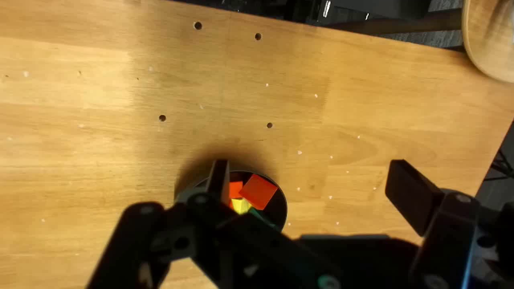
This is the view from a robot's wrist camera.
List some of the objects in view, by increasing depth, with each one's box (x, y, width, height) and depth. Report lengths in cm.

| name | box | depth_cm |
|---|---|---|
| orange block | [240, 174, 37, 36] | 44.0 |
| black bowl | [194, 170, 93, 61] | 49.5 |

